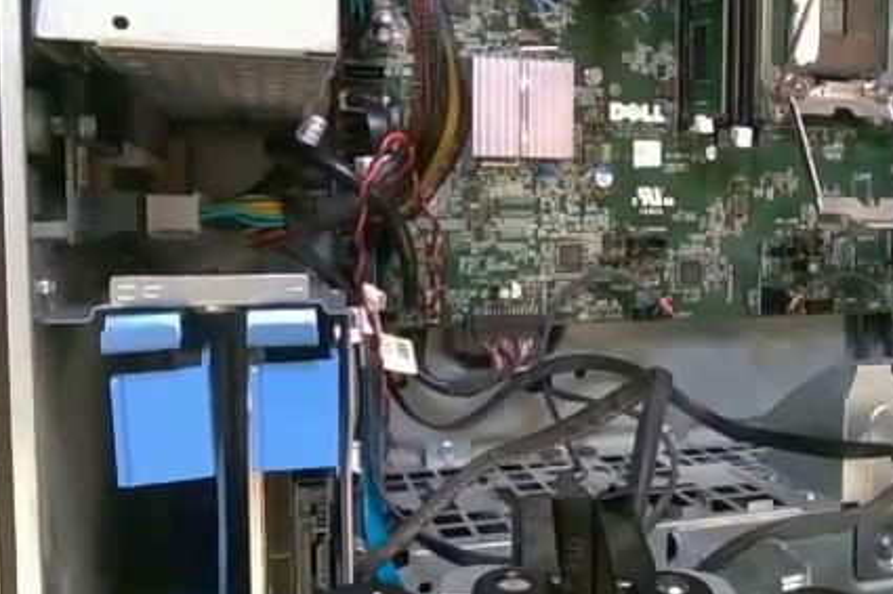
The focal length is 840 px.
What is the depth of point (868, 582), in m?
0.32
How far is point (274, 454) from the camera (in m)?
0.20
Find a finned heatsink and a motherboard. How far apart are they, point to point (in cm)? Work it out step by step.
Finned heatsink: at (520, 95), depth ≈ 34.3 cm
Motherboard: at (730, 133), depth ≈ 36.1 cm
Gap in the image plane ≈ 9.2 cm
Depth gap = 36.1 - 34.3 = 1.8 cm
Distance = √(gap in the image plane² + depth gap²) = √(9.2² + 1.8²) = 9.4 cm
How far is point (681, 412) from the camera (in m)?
0.39
